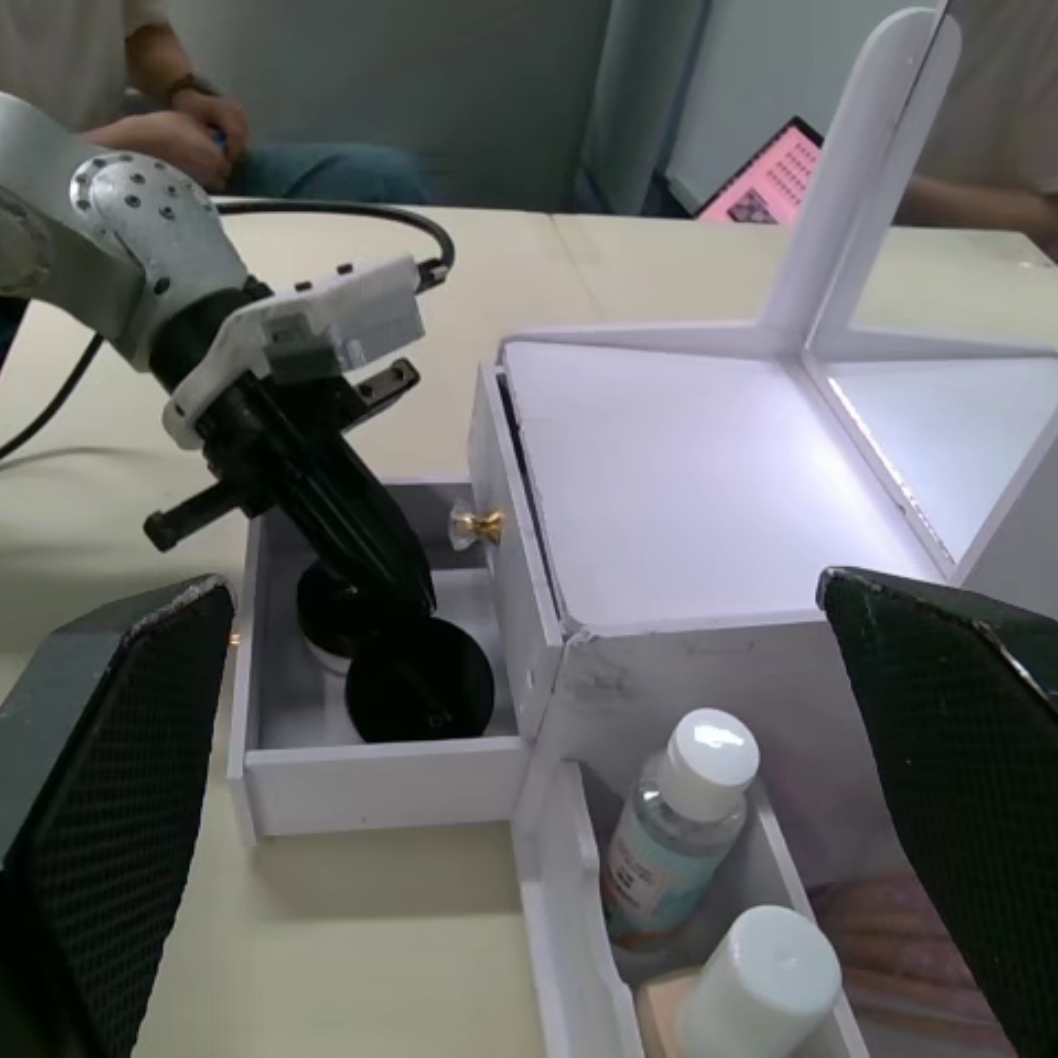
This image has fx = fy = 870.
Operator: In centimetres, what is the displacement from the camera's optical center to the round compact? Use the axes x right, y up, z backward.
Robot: (-1.3, -5.6, -31.4)
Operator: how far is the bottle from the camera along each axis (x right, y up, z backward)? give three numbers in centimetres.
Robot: (5.9, -7.4, -22.3)
